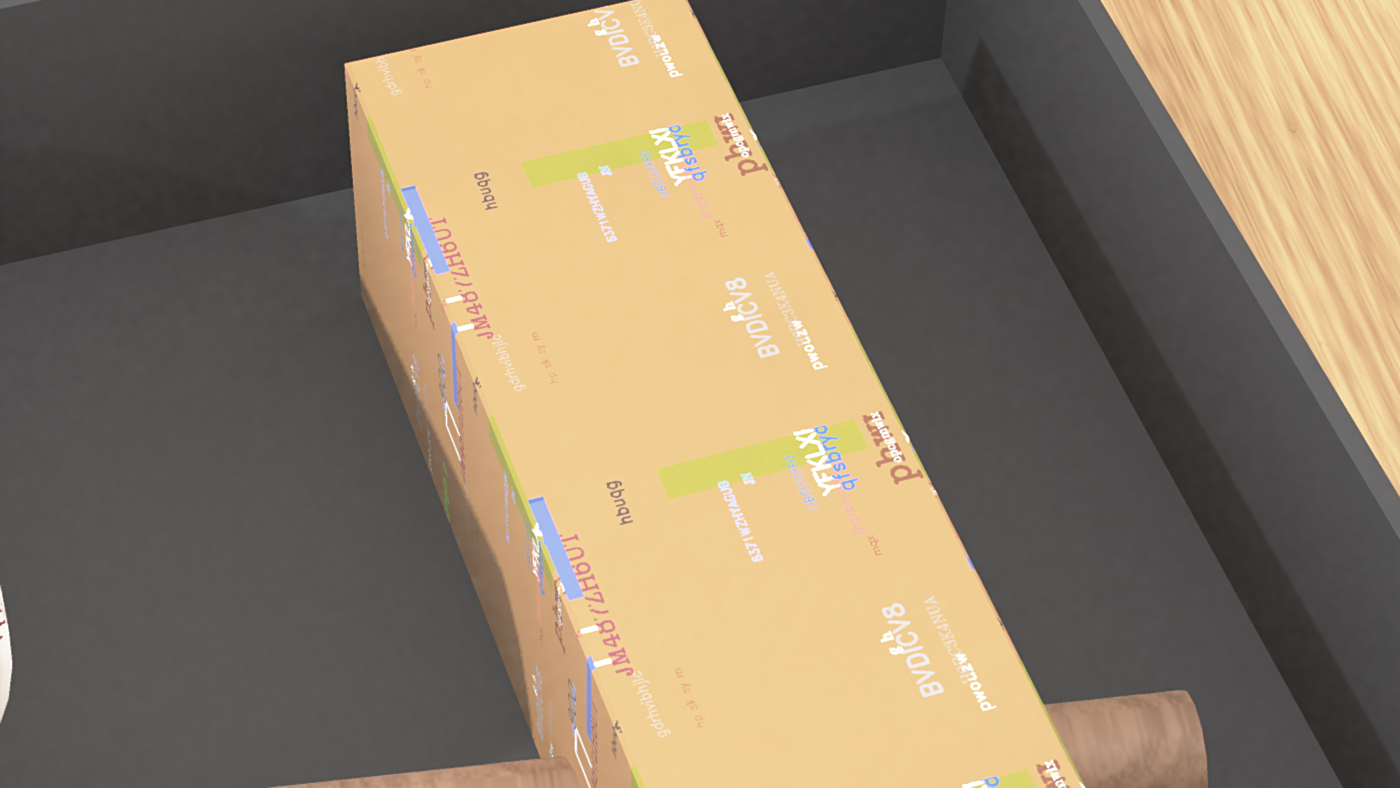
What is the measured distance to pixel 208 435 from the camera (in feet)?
2.399

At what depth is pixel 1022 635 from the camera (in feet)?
2.302

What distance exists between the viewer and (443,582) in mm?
707

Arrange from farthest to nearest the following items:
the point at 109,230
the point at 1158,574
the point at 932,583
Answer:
the point at 109,230 > the point at 1158,574 > the point at 932,583

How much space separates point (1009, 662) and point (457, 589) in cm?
14.0

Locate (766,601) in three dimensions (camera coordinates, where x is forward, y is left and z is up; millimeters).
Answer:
(618, -12, -36)

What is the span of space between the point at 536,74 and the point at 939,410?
112mm

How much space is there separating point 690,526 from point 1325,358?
188 millimetres

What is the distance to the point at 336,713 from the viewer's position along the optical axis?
68.5cm

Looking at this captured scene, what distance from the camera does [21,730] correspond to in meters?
0.681

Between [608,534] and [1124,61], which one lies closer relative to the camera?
[608,534]

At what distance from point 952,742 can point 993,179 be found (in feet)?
0.707

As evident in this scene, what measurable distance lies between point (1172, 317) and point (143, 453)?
0.211 meters

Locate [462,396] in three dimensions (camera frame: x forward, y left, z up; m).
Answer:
(0.666, 0.045, 0.000)

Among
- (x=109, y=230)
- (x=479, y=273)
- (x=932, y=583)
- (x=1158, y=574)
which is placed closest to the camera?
(x=932, y=583)

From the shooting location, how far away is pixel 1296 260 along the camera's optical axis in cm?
77.5

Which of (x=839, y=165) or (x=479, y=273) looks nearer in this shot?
(x=479, y=273)

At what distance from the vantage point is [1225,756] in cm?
68.4

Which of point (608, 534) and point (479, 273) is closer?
point (608, 534)

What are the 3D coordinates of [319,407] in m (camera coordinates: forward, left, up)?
(0.737, 0.079, -0.003)

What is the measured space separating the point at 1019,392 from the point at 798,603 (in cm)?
14.0

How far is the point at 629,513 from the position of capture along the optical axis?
63.1 cm

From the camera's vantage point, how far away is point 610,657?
60.9 centimetres
